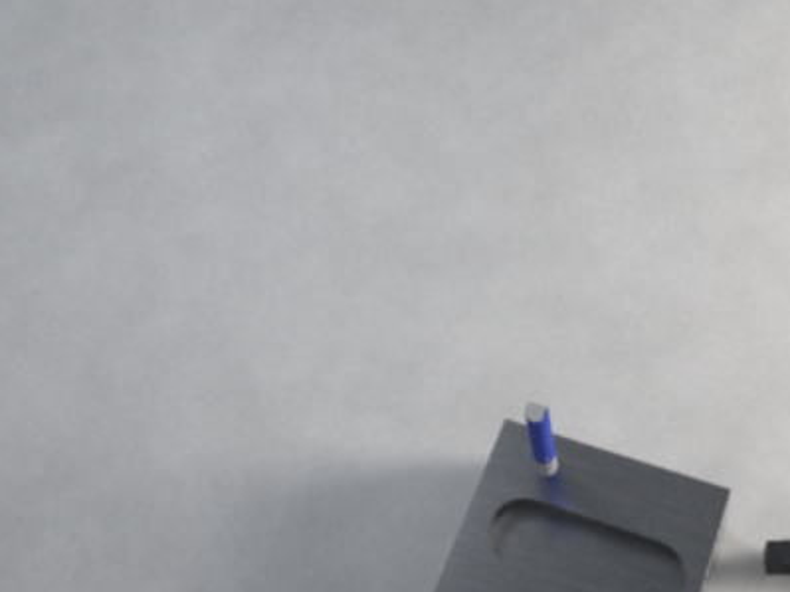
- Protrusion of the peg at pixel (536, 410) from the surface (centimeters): 5.3
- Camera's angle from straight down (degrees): 33
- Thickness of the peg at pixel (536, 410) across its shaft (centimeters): 0.9
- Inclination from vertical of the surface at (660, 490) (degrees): 90
